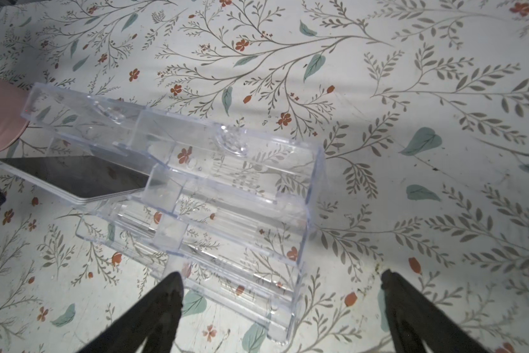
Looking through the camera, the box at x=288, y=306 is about 161 millimeters away.
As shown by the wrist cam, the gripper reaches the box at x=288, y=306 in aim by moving down.
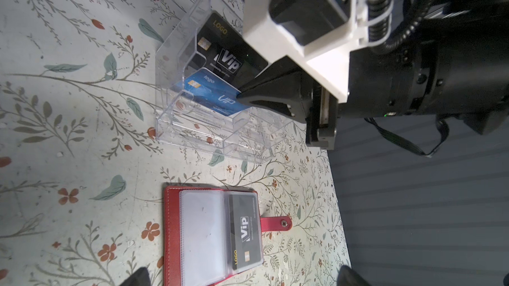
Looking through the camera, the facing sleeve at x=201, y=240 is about 207 millimeters away.
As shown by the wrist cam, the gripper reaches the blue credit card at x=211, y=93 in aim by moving up.
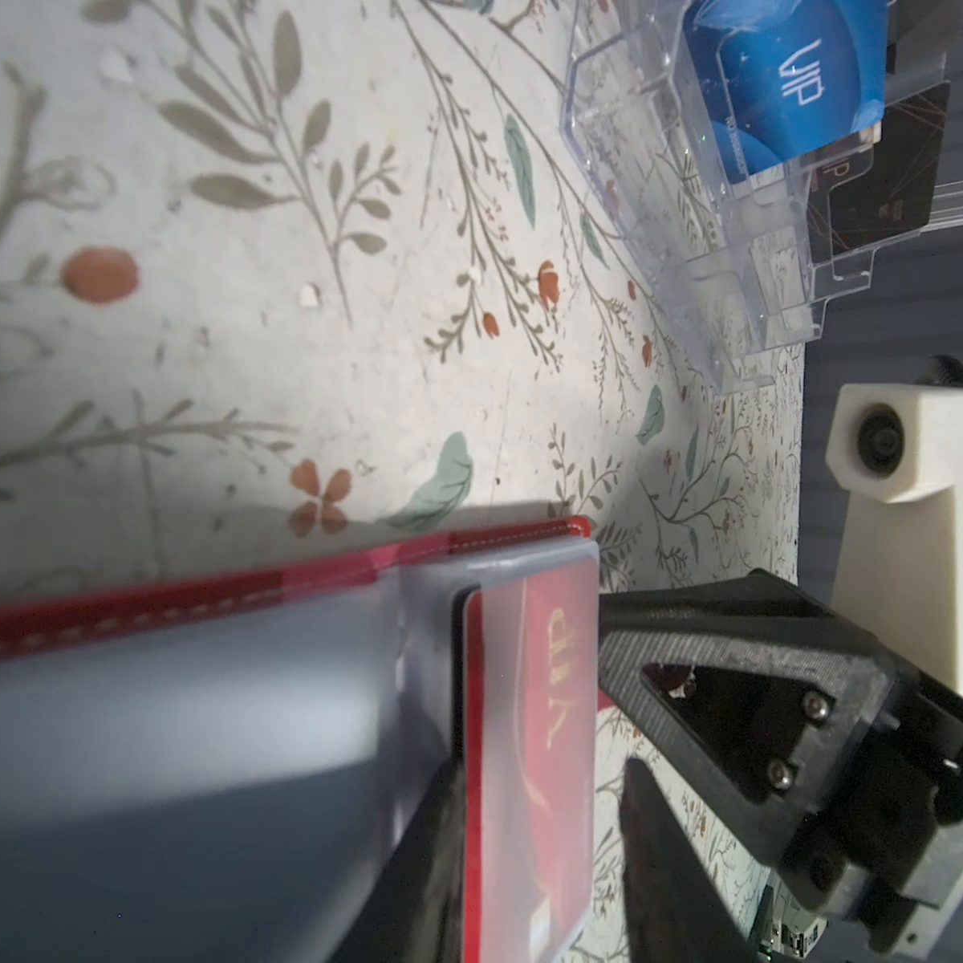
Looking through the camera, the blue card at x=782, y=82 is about 179 millimeters away.
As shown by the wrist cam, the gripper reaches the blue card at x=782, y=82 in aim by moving up.
